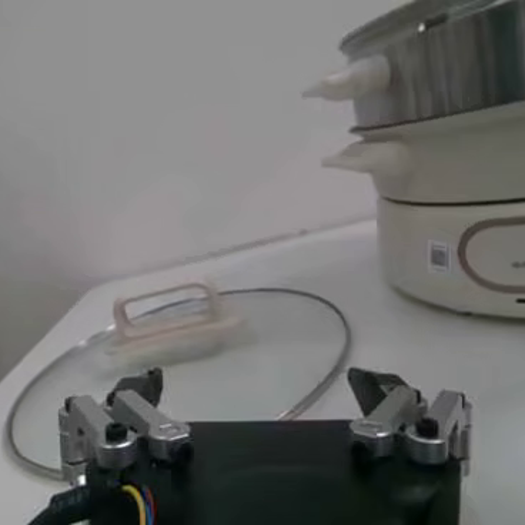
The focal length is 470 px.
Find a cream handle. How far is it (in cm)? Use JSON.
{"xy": [129, 330], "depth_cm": 40.9}
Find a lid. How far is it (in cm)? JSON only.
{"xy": [251, 374], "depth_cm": 35.4}
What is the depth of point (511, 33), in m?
0.260
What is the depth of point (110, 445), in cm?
15.4
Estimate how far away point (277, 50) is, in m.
0.658
